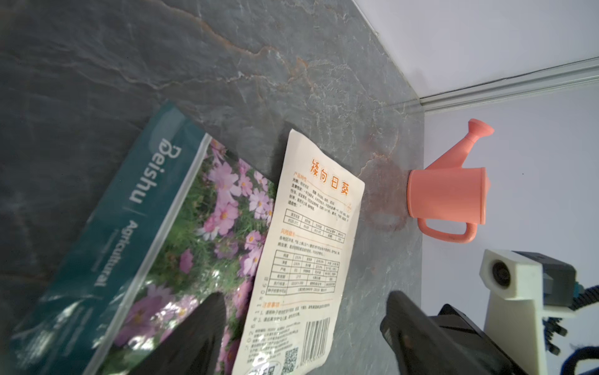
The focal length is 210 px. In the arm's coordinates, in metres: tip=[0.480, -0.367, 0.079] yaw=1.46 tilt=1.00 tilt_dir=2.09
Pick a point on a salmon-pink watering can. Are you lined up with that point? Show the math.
Salmon-pink watering can: pixel (448, 189)
Spot straight below the gripper: (240, 278)
Offset right in the picture: about 0.380 m
Offset up in the picture: about 0.055 m
Picture right, in the arm's axes = (cos(yaw), sin(yaw)) = (cos(1.46), sin(1.46)) = (0.111, 0.994)
Picture up, in the arm's axes = (-sin(yaw), cos(yaw)) = (-0.994, 0.111)
Move = offset right * picture right + offset up * picture up = 0.380 * (0.111, 0.994) + 0.055 * (-0.994, 0.111) = (-0.012, 0.384) m
Target = tip + move = (0.480, -0.367) + (-0.012, 0.384) = (0.468, 0.017) m
Length of the move = sqrt((-0.012)^2 + 0.384^2) = 0.384 m
Lined up (within 0.02 m)? 0.384 >= 0.02, so no
